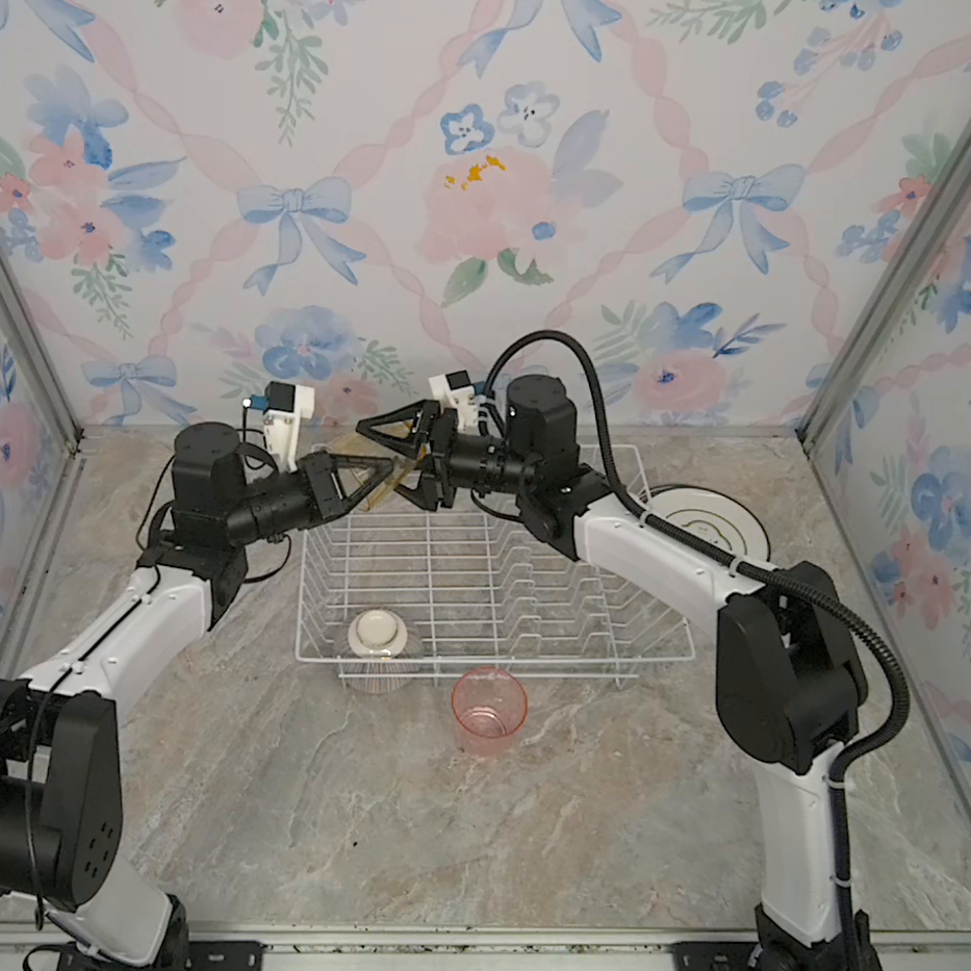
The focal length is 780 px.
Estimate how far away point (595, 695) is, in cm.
93.5
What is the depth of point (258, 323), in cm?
111.4
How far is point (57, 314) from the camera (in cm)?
110.1
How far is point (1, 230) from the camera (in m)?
1.00
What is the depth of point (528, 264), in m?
1.05
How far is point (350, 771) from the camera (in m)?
0.89
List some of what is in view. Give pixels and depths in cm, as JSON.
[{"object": "pink ribbed glass cup", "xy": [494, 708], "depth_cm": 92.9}]
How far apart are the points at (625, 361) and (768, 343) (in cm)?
20.4
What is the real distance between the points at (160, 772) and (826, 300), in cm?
106.7
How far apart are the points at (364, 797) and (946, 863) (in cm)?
62.9
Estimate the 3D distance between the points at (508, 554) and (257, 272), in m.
0.52
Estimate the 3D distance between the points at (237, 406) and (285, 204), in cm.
35.1
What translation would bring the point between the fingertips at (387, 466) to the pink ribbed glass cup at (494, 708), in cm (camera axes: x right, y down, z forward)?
12.7, 28.2, 12.0
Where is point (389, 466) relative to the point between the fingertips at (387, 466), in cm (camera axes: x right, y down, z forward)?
0.2, 0.1, -1.1
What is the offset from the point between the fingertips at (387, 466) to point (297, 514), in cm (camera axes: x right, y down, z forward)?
-8.6, 5.0, -6.4
